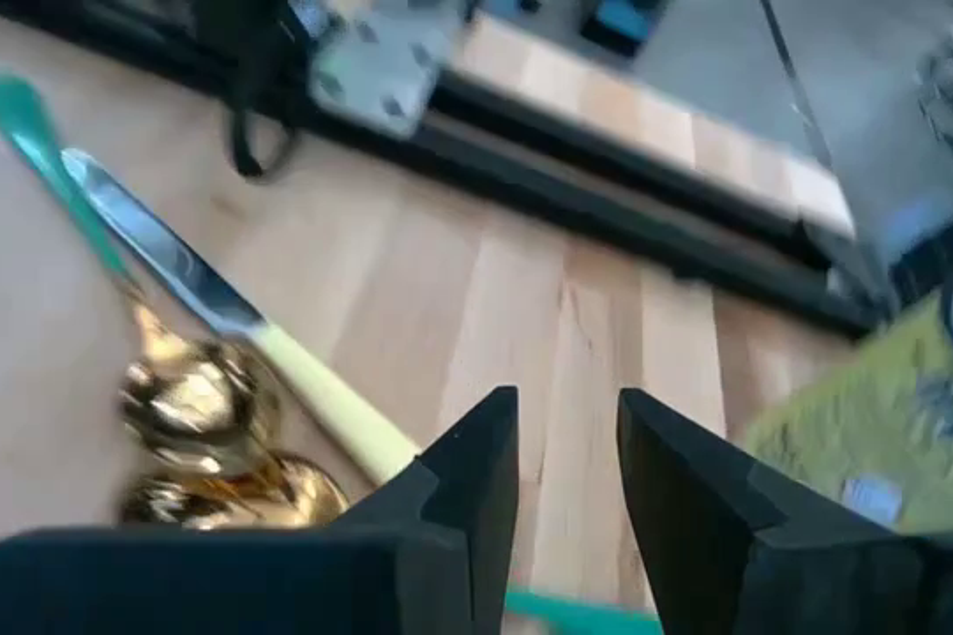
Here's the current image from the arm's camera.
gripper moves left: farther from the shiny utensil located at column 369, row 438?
no
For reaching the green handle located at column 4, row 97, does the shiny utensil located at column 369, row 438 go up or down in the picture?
up
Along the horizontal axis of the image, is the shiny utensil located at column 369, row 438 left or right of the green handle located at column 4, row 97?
right
